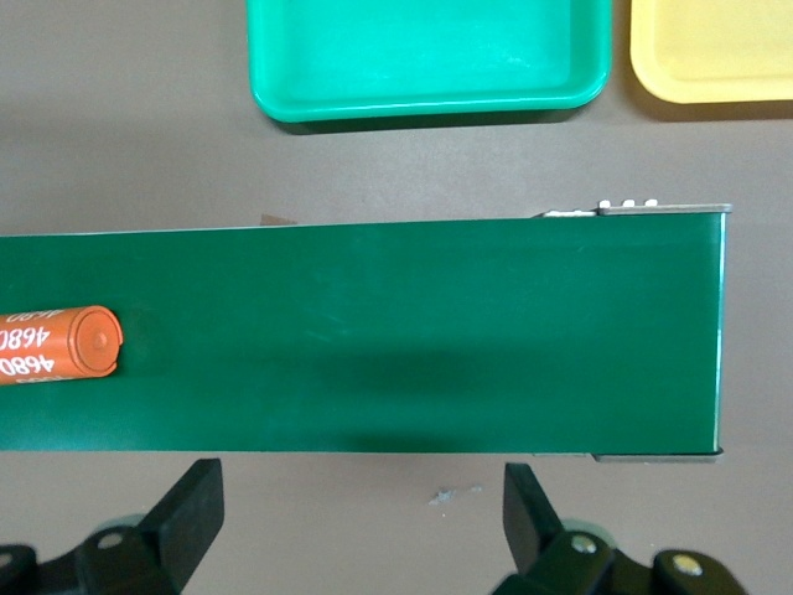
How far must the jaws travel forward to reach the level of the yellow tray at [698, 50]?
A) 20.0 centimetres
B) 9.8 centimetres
A
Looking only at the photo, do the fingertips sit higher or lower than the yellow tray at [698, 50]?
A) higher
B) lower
B
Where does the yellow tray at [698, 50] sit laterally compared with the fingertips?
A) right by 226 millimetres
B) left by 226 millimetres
A
